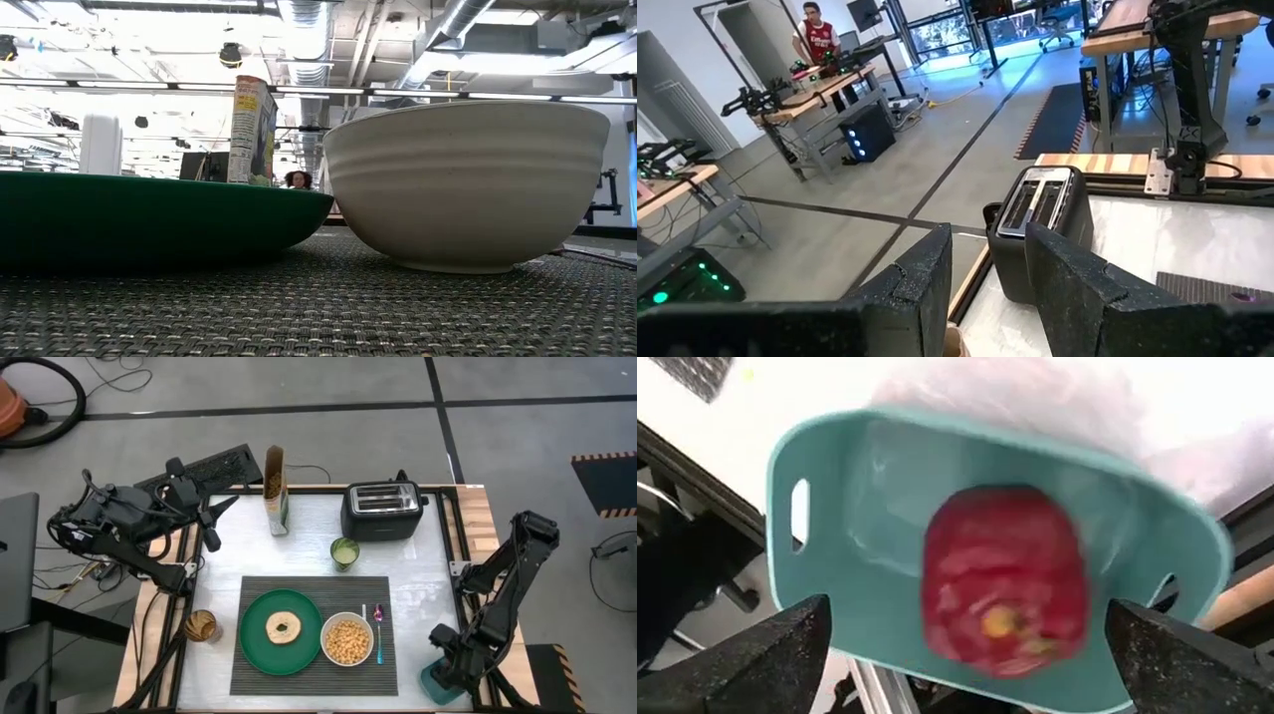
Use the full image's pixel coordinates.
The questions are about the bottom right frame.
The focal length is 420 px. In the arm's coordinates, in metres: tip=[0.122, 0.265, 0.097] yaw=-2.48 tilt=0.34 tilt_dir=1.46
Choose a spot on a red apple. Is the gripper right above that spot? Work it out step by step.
Red apple: pixel (1005, 593)
Where the gripper would land: (1008, 461)
Error right in the picture ≈ 0.007 m
Error up in the picture ≈ -0.026 m
Picture right, in the arm's axes = (cos(yaw), sin(yaw)) = (cos(-2.48), sin(-2.48)) = (-0.789, -0.614)
Picture up, in the arm's axes = (-sin(yaw), cos(yaw)) = (0.614, -0.789)
Move = error right × picture right + error up × picture up = 0.007 × (-0.789, -0.614) + (-0.026) × (0.614, -0.789) = (-0.021, 0.016) m
New position = tip + move = (0.122, 0.265) + (-0.021, 0.016) = (0.101, 0.281) m
Distance to move = √((-0.021)² + 0.016²) = 0.026 m
Lined up (within 0.02 m)? 0.026 ≥ 0.02, so no
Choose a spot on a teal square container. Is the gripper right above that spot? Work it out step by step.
Teal square container: pixel (864, 503)
Where the gripper would land: (1008, 461)
Error right in the picture ≈ -0.073 m
Error up in the picture ≈ -0.030 m
Picture right, in the arm's axes = (cos(yaw), sin(yaw)) = (cos(-2.48), sin(-2.48)) = (-0.789, -0.614)
Picture up, in the arm's axes = (-sin(yaw), cos(yaw)) = (0.614, -0.789)
Move = error right × picture right + error up × picture up = -0.073 × (-0.789, -0.614) + (-0.030) × (0.614, -0.789) = (0.039, 0.068) m
New position = tip + move = (0.122, 0.265) + (0.039, 0.068) = (0.161, 0.333) m
Distance to move = √(0.039² + 0.068²) = 0.078 m
Lined up (within 0.02 m)? 0.078 ≥ 0.02, so no
